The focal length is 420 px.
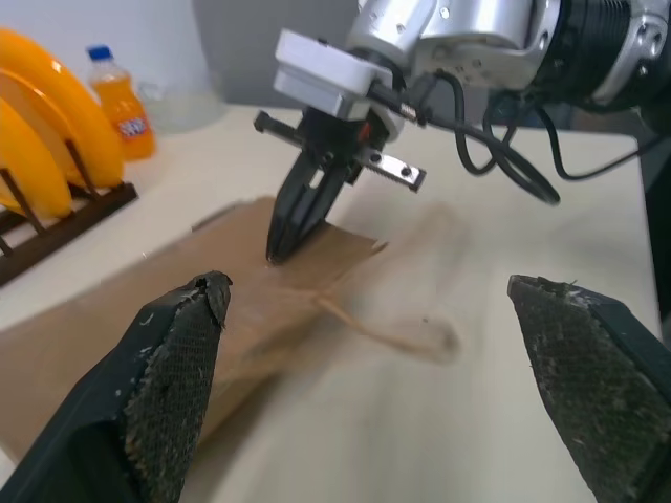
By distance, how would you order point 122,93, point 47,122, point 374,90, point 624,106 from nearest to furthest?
point 374,90, point 624,106, point 47,122, point 122,93

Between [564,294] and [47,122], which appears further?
[47,122]

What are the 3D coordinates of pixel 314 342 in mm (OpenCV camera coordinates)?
(-16, 64, 302)

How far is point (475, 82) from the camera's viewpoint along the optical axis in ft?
0.84

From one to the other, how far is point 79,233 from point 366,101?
390 mm

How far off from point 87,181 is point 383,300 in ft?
1.21

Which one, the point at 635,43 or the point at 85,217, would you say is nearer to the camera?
the point at 635,43

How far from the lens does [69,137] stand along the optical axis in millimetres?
432

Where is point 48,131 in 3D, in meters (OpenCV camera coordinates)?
(-0.302, -0.131, 0.432)

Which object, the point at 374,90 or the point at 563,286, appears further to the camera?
the point at 374,90

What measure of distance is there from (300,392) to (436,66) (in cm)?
22.1

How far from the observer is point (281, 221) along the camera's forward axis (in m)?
0.25

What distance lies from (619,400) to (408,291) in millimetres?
270

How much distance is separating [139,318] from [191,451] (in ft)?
0.09

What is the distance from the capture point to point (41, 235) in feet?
1.41

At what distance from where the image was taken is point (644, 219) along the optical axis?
15.03 inches

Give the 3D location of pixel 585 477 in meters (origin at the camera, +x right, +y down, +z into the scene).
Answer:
(0.044, 0.039, 0.072)

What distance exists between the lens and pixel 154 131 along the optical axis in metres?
0.68

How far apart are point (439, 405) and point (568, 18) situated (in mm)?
230

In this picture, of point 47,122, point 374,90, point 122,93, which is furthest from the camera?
point 122,93

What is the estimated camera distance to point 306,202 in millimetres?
250

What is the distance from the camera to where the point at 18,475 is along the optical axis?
0.174ft

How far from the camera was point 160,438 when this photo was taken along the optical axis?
65 mm
